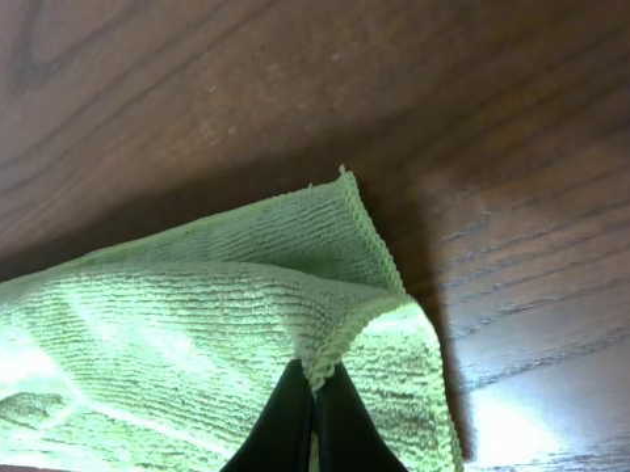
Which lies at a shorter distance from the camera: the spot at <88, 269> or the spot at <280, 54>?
the spot at <280, 54>
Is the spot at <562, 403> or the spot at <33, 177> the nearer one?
the spot at <562, 403>
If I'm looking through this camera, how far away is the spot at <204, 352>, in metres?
approximately 0.148 m
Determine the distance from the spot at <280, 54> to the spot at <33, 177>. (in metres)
approximately 0.154 m
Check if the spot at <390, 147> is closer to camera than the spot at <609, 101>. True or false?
false
